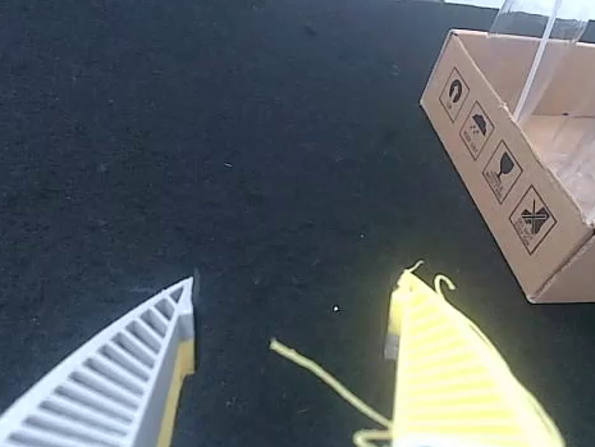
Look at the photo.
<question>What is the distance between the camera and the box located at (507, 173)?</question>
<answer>About 0.280 m</answer>
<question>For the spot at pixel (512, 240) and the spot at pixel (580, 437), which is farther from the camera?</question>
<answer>The spot at pixel (512, 240)</answer>
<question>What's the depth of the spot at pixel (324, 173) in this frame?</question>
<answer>About 0.299 m</answer>
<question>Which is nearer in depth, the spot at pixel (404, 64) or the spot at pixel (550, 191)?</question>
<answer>The spot at pixel (550, 191)</answer>
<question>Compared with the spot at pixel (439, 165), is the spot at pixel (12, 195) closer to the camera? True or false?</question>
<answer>True</answer>
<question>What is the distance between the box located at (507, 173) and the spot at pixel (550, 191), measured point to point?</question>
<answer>About 0.029 m</answer>
